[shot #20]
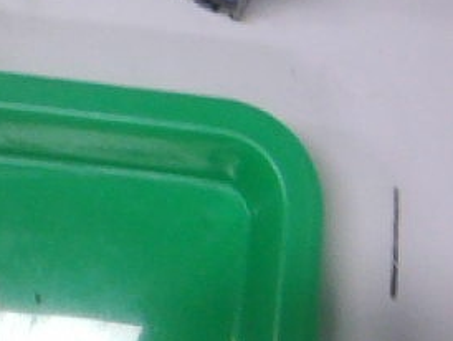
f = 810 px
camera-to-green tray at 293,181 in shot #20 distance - 27.4 cm.
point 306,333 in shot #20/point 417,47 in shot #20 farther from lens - Point 417,47 in shot #20.
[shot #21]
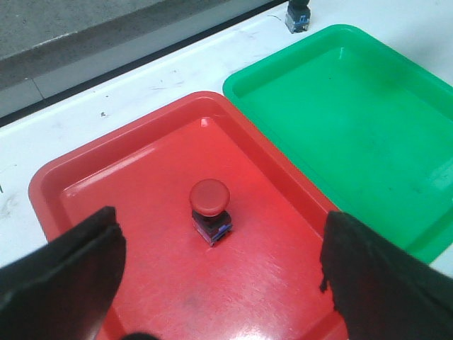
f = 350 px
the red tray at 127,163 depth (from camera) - 43.9 cm.
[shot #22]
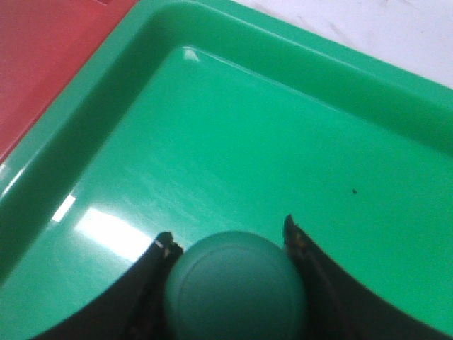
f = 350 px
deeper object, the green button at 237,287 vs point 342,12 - Point 342,12.
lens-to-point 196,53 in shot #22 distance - 24.1 cm.
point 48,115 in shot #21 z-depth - 49.3 cm.
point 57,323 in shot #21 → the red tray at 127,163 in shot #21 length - 37.6 cm.
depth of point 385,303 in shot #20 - 29.6 cm.
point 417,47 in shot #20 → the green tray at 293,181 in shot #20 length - 8.5 cm.
